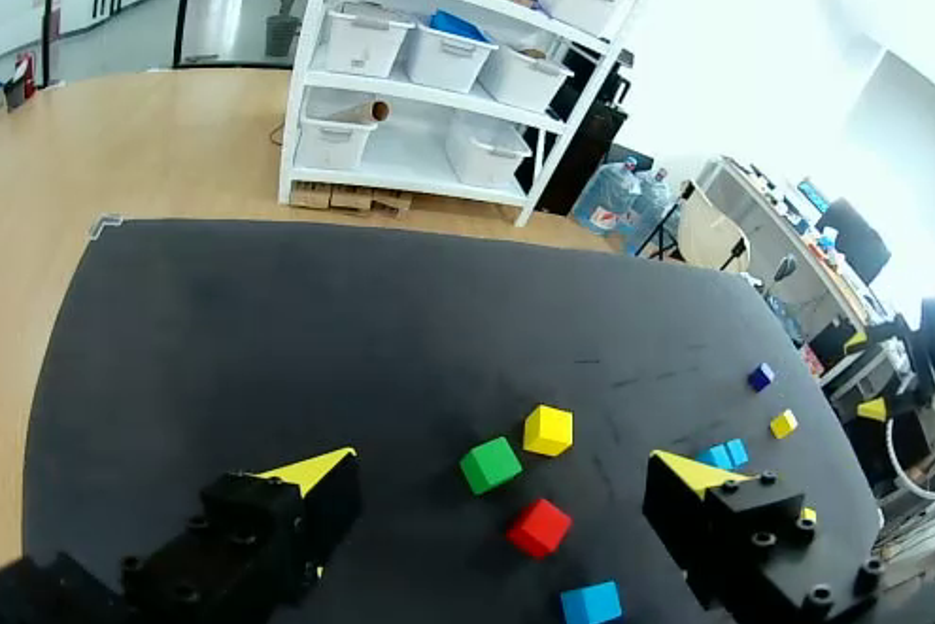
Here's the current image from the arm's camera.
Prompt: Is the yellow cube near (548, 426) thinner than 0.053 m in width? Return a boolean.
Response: True

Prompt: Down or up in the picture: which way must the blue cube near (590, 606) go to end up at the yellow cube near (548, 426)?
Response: up

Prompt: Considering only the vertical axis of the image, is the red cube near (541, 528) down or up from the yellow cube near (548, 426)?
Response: down

